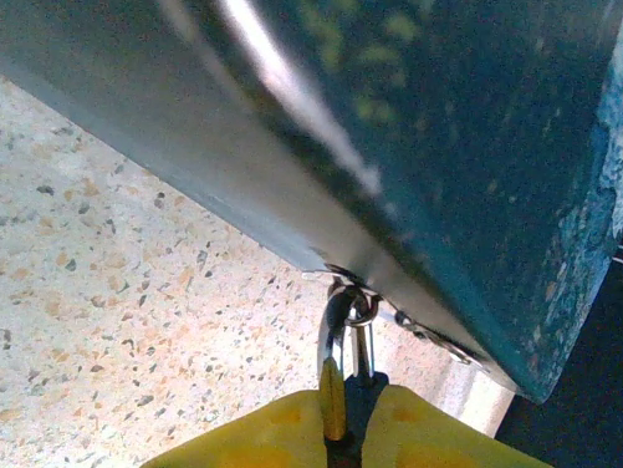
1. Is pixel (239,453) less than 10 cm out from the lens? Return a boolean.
true
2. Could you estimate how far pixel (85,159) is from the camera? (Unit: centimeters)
9.6 cm
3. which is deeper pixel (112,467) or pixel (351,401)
pixel (112,467)
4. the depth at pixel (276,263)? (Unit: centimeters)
15.1 cm
